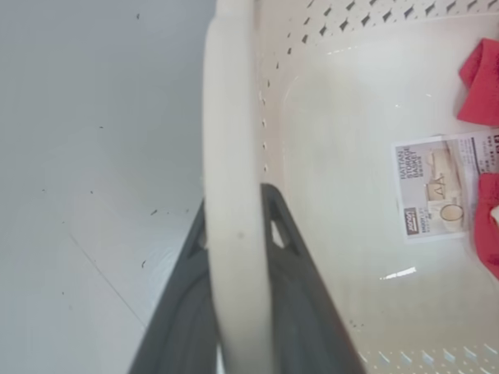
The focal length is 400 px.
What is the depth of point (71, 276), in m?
0.223
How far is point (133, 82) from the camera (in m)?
0.226
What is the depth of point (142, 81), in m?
0.226
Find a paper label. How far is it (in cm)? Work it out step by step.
Location: (444, 161)
Opposite edges: (448, 136), (462, 234)
Span in pixels = √((462 − 448)² + (234 − 136)²) = 99 px
Real span ≈ 5.7 cm
Distance = focal length × real span ÷ span in pixels = 400 × 5.7 ÷ 99 = 23.0 cm
